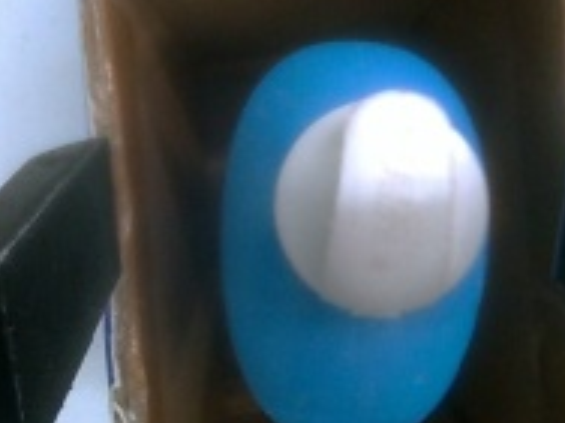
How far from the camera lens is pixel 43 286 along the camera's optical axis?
7.8 centimetres

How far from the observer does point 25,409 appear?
0.073 meters

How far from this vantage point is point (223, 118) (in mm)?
263

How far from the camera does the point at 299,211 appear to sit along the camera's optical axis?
9.9cm

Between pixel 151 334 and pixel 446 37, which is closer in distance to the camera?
pixel 151 334

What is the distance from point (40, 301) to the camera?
0.253 feet

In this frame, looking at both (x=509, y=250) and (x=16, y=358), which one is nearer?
(x=16, y=358)

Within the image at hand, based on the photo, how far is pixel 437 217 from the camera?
0.097 metres

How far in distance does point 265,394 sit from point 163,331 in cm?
3.4

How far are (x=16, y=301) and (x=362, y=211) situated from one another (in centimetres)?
4.8

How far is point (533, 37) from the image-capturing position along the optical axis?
0.466 feet

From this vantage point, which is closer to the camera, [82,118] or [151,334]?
[151,334]

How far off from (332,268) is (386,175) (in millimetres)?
16

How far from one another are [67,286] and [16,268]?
1.4cm

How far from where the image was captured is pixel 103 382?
0.300 metres

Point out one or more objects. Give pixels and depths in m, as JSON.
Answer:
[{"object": "white cap", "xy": [386, 202], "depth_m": 0.095}]

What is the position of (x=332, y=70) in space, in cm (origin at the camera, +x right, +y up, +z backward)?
(0.9, 2.7, -12.2)

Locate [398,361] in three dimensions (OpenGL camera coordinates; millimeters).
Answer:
(21, -28, -124)
